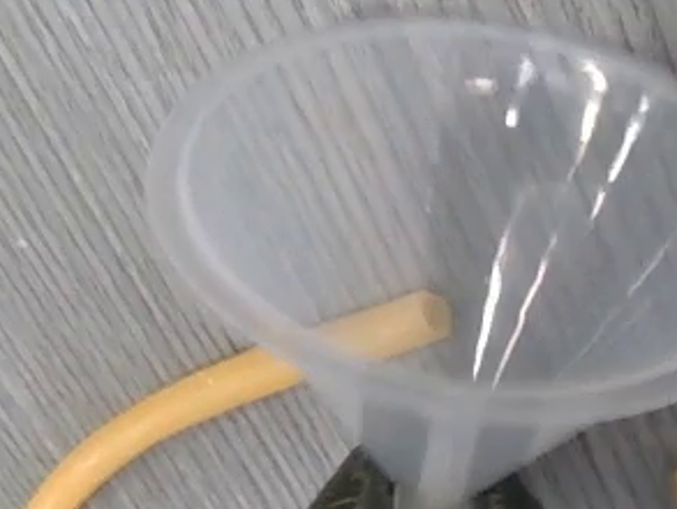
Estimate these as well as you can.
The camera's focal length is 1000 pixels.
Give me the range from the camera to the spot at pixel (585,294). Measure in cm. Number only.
14.7
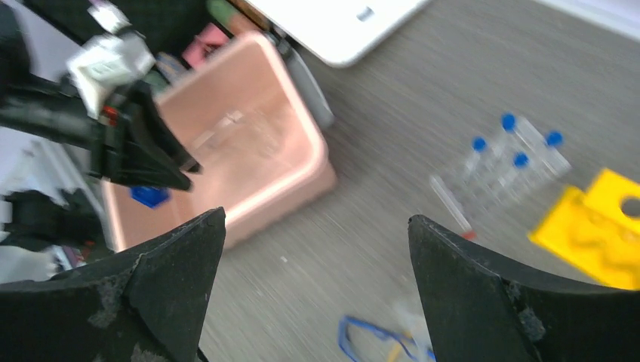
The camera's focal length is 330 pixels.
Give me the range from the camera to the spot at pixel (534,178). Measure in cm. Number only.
39.8
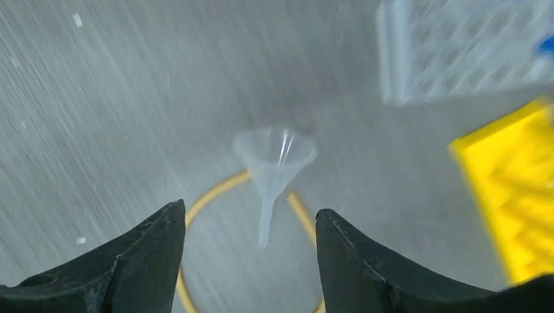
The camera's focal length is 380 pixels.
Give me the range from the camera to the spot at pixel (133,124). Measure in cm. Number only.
31.1
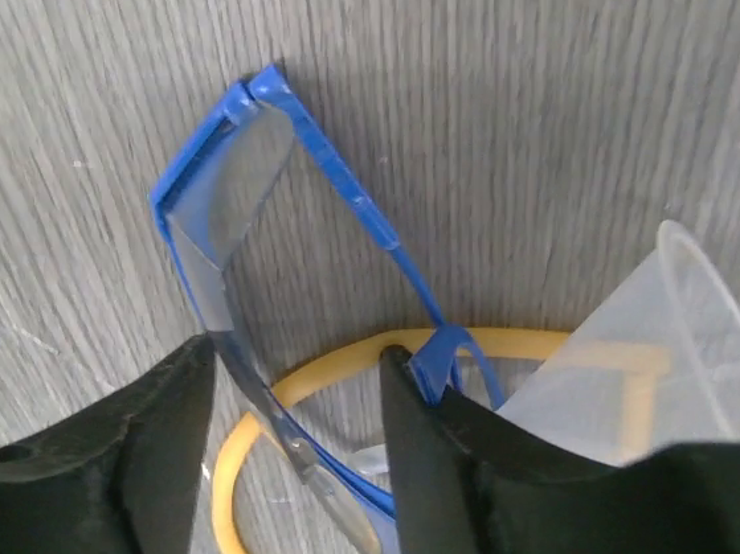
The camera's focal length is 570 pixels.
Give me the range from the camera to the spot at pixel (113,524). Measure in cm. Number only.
6.8
